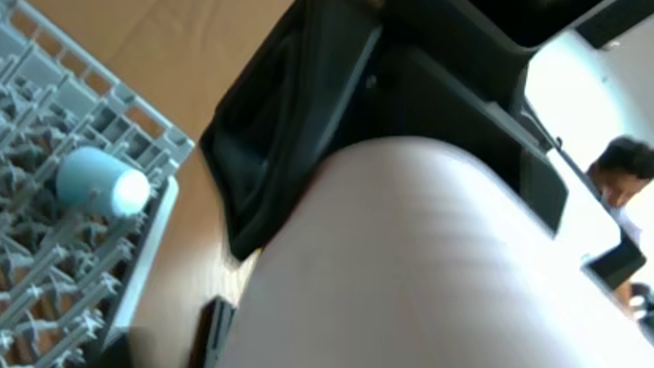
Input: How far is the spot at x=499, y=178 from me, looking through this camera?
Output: 6.4 in
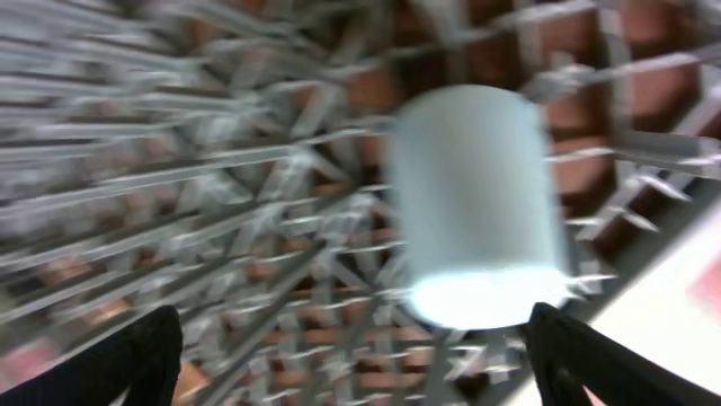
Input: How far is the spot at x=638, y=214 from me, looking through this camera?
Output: 7.5 in
